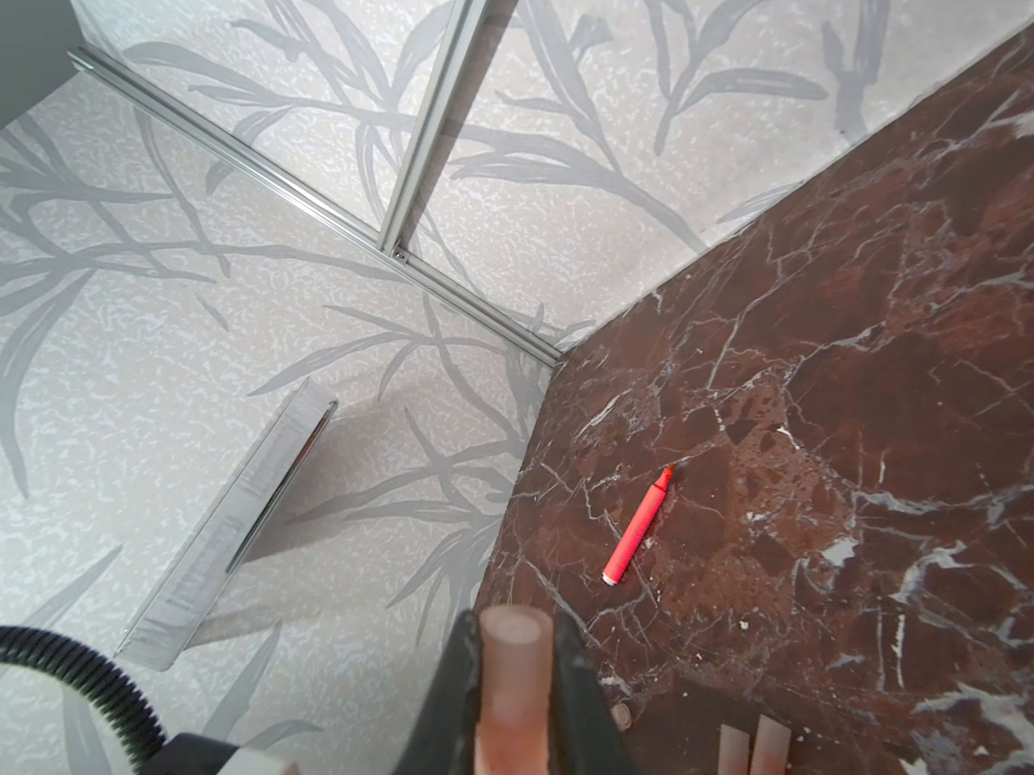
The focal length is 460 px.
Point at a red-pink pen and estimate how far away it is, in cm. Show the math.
Pixel: (640, 523)
Edges: (607, 583), (672, 464)
Apparent span = √((672 - 607)² + (583 - 464)²) = 136 px
Physical span ≈ 12.3 cm
Distance from the camera = focal length × physical span / apparent span = 460 × 12.3 / 136 = 41.6 cm
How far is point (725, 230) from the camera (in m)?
0.593
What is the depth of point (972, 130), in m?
0.340
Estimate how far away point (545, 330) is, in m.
0.929
